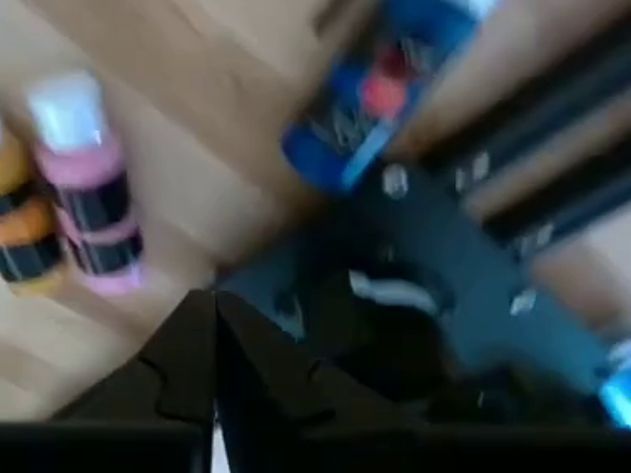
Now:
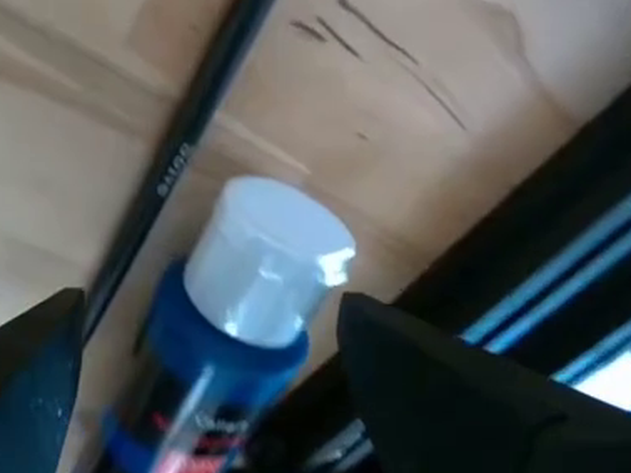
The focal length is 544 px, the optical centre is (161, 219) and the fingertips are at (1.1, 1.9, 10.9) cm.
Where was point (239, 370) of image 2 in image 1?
[434, 8]
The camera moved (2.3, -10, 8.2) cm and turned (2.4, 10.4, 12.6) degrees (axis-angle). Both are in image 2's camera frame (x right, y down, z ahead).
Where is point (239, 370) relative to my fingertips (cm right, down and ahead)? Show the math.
Match in image 1: (434, 8)
Lens distortion: small
Without the rotation = (434, 8) rotated by (-2.4, -10.4, -12.6) degrees = (272, 6)
Parallax in y = 6 - 370 = -364 px
Pixels from centre = 6 - 219 = -213 px
Depth = (focal length * move down - pixels from centre * move ahead) / parallax = (544 * (-10) - (-213) * 8.2) / (-364) = (-5440 - (-1746.6)) / (-364) = -3693.4 / (-364) = 10.1 cm
Right of the camera = (x - centre x) * depth / focal length = (239 - 161) * 10.1 / 544 = 1.4 cm
Down from the camera = (y - centre y) * depth / focal length = (370 - 219) * 10.1 / 544 = 2.8 cm
Offset = (right, down, depth) - fingertips = (1.4, 2.8, 10.1) - (1.1, 1.9, 10.9) = (0.3, 0.9, -0.8) cm
Is that point where the fingertips would close? yes
